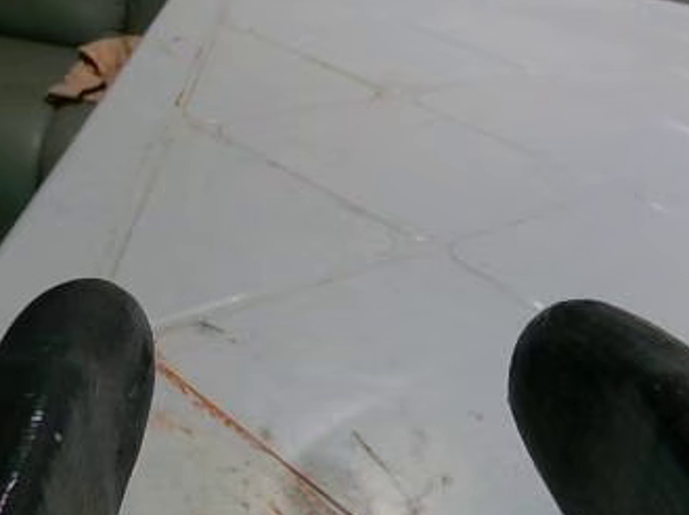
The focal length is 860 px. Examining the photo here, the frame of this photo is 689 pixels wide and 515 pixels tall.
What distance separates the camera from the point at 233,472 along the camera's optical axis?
18.8 cm

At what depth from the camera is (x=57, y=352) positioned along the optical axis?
0.263 feet

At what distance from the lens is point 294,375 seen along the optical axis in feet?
0.73

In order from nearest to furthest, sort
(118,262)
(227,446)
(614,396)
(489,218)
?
1. (614,396)
2. (227,446)
3. (118,262)
4. (489,218)

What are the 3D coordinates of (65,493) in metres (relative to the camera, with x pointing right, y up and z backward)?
(-0.023, -0.019, -0.069)

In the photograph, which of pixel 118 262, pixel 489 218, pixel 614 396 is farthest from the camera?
pixel 489 218

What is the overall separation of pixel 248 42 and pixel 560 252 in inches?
8.97

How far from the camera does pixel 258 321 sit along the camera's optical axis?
0.784ft

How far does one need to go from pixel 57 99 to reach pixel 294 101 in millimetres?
686

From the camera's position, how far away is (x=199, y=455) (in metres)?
0.19

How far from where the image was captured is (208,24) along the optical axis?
0.47 metres

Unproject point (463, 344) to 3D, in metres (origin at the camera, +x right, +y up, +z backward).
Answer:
(0.034, -0.025, -0.249)

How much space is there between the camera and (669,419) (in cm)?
7.6

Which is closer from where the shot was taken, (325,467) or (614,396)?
(614,396)

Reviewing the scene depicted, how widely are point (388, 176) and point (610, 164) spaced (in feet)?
0.39

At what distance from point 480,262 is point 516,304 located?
2.4cm

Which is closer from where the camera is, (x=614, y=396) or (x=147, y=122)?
(x=614, y=396)

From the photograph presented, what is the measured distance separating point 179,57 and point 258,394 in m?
0.26

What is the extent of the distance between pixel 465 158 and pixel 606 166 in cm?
6.9

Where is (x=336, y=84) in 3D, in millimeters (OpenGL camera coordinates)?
(-5, 85, -422)

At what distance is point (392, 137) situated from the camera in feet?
1.24

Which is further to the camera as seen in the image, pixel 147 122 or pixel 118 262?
pixel 147 122

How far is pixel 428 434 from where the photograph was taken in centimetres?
21.3
